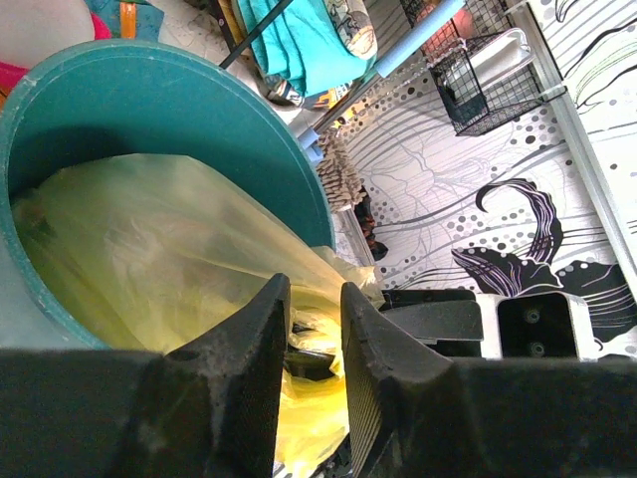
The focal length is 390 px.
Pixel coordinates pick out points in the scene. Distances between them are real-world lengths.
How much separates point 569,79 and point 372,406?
2.588 ft

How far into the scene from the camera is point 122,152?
338 millimetres

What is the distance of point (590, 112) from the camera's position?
0.646 m

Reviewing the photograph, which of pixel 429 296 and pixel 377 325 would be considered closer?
pixel 377 325

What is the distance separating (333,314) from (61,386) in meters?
0.166

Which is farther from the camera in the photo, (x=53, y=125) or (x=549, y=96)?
(x=549, y=96)

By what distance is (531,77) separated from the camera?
0.662m

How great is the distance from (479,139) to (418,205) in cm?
18.7

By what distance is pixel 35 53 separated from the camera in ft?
1.306

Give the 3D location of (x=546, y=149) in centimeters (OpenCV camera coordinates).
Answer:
(41.4, -17.3, 69.7)

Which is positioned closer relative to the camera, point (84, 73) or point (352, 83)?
point (84, 73)

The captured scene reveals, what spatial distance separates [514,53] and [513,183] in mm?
252

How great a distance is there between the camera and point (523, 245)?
0.753 meters

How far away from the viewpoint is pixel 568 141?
2.168 feet

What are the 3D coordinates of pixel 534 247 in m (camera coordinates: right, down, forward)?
(0.417, 0.005, 0.742)

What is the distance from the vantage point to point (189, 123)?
1.111 feet

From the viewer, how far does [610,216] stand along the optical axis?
654 millimetres
